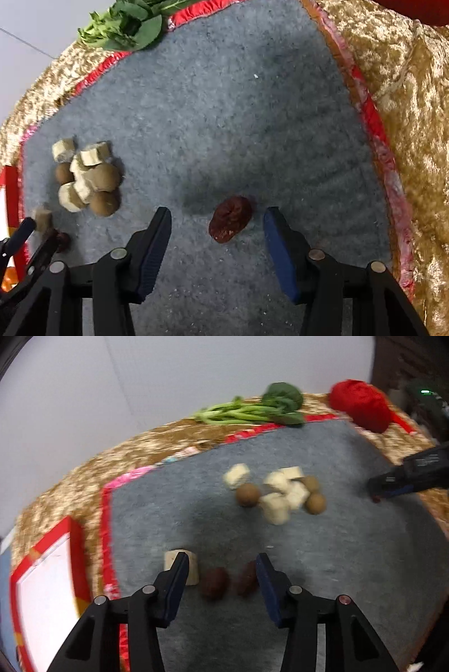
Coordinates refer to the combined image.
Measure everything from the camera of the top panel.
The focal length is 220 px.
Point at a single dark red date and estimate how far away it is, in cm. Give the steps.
Location: (230, 219)
Edges: (217, 205), (242, 229)
Apparent span = sqrt((242 - 217)^2 + (229 - 205)^2) = 35 px
Actual span: about 2.0 cm
Distance = focal length * actual span / apparent span = 220 * 2.0 / 35 = 12.6 cm
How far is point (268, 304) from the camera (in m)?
0.107
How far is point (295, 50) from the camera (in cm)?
12.0
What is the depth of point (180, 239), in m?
0.140
